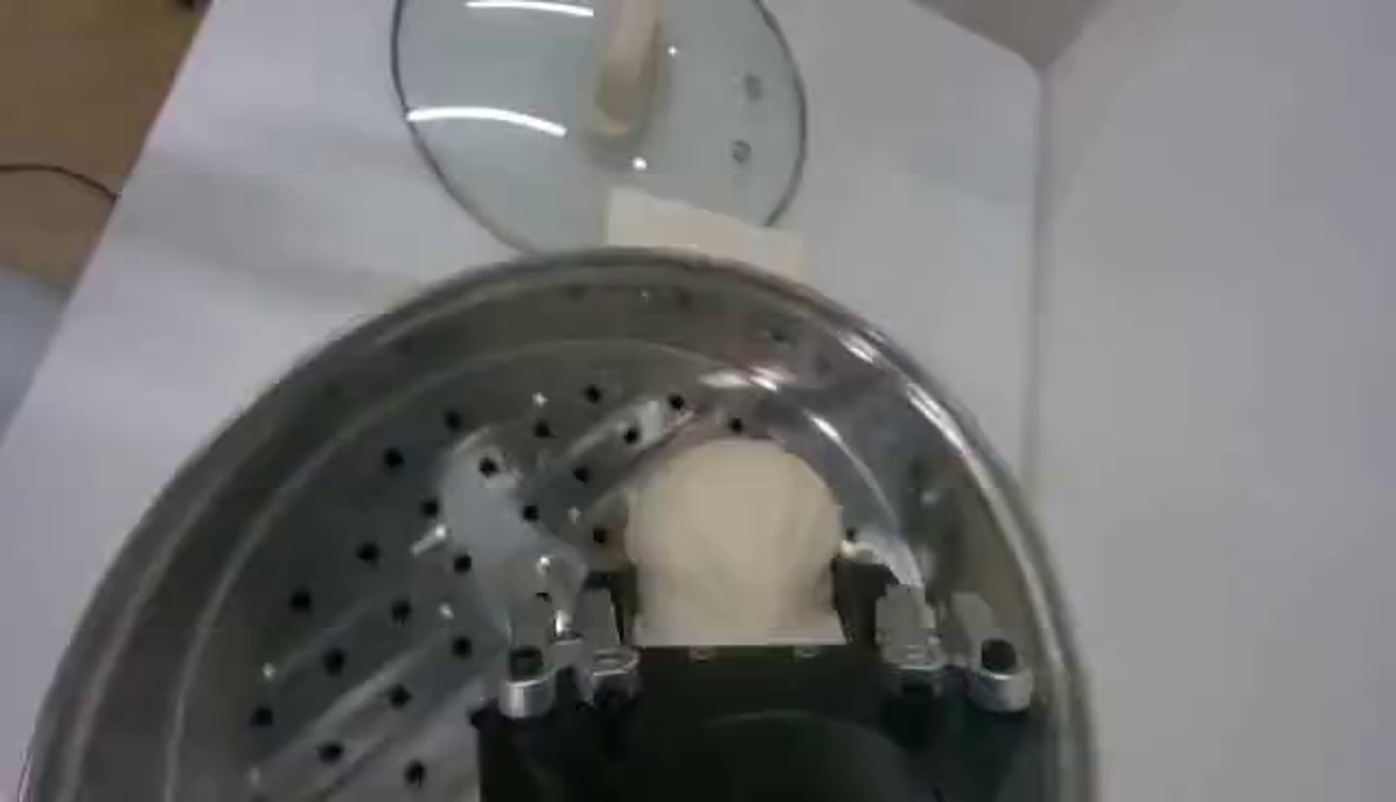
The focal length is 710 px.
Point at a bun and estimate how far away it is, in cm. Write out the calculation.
Location: (731, 545)
Edges: (622, 543), (840, 539)
Span in pixels = √((840 − 622)² + (543 − 539)²) = 218 px
True span ≈ 6.3 cm
Depth = focal length × true span / span in pixels = 710 × 6.3 / 218 = 20.5 cm
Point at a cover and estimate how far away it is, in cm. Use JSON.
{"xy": [596, 99], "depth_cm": 45.2}
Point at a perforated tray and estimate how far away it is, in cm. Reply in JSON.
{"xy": [439, 589], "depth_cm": 25.1}
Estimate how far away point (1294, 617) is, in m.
0.348
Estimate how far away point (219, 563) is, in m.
0.216
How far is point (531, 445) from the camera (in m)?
0.273
